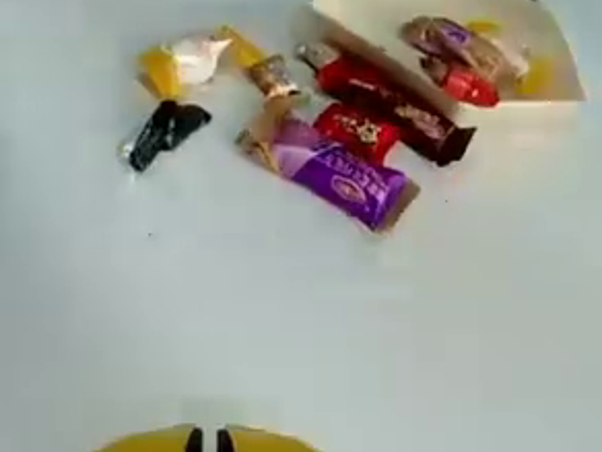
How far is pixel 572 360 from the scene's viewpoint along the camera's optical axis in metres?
0.182

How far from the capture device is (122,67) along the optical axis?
0.825ft

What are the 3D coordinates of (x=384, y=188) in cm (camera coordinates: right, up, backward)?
(4.0, 1.7, -20.3)

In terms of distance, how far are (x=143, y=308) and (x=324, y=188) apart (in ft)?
0.327

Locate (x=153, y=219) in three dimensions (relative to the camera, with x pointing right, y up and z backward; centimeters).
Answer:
(-6.9, 0.3, -19.6)

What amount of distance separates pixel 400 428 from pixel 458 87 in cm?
16.2

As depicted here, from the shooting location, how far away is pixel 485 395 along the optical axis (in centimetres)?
17.1

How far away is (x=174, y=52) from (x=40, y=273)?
145 mm

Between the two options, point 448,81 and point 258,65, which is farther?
point 258,65

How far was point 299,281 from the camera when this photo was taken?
18.9cm

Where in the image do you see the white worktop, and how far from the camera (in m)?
[174,275], 0.183 m

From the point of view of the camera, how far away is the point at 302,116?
0.239 metres

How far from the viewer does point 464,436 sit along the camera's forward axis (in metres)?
0.161

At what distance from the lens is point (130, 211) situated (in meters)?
0.197

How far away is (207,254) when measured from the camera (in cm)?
19.1

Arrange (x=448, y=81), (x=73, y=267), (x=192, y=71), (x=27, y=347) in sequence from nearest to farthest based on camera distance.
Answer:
(x=27, y=347) → (x=73, y=267) → (x=448, y=81) → (x=192, y=71)

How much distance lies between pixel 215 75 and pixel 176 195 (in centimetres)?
9.1

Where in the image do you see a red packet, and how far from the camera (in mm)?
(374, 128), 223 mm

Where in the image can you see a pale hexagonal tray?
[438,17]

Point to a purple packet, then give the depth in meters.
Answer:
[339,176], 0.203 meters

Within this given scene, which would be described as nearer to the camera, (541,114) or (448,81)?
(448,81)
